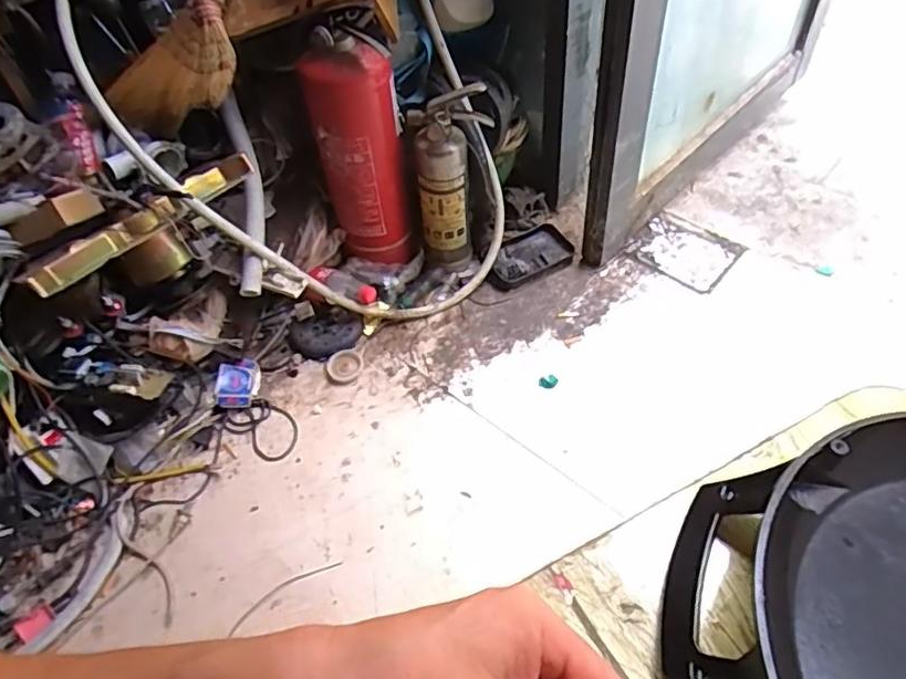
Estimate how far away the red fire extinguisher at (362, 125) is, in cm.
109.7
